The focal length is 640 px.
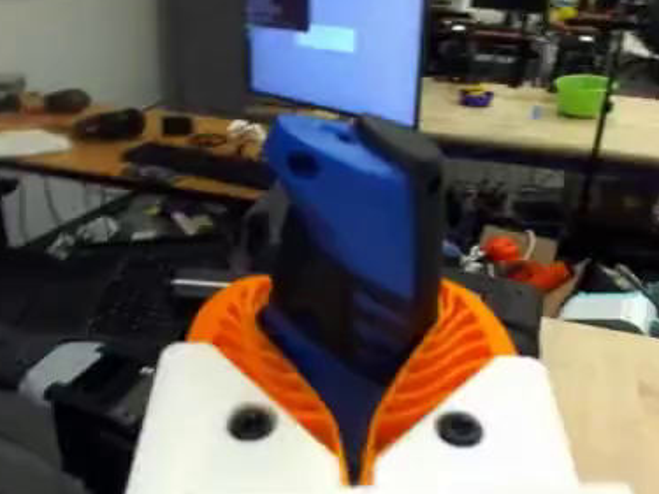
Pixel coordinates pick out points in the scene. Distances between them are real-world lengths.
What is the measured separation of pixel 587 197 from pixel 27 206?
2213 mm

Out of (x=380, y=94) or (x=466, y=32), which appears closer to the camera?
(x=380, y=94)

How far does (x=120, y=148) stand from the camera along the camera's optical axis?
5.752ft

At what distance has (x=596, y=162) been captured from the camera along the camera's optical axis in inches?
80.15

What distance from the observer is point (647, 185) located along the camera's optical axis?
2408mm

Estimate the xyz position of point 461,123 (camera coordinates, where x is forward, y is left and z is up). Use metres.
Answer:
(2.243, -0.461, 0.431)

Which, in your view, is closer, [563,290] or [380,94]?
[563,290]

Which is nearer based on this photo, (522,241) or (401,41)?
(522,241)

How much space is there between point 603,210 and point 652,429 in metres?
1.959

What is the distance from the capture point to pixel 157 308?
0.896 metres

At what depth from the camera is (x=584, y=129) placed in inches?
89.45

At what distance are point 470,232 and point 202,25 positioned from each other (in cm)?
163.1

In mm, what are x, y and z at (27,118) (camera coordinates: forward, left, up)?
(1996, 938, 399)

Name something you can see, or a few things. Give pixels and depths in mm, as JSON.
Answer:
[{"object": "screwdriver", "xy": [352, 262], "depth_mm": 151}]

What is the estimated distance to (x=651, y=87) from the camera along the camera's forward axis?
5797 mm

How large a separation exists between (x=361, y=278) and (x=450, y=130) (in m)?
2.096

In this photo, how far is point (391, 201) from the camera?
0.473 ft

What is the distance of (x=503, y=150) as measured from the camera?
2105 millimetres
